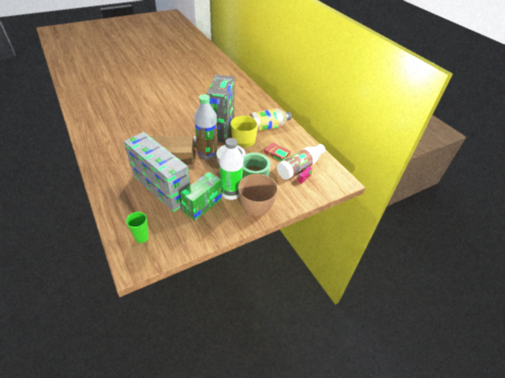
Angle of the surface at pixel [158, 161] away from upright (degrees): 90
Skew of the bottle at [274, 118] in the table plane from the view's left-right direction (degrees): 21
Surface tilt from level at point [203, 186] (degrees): 1
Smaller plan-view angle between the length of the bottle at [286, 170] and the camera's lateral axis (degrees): 41
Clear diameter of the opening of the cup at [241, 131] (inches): 3.4
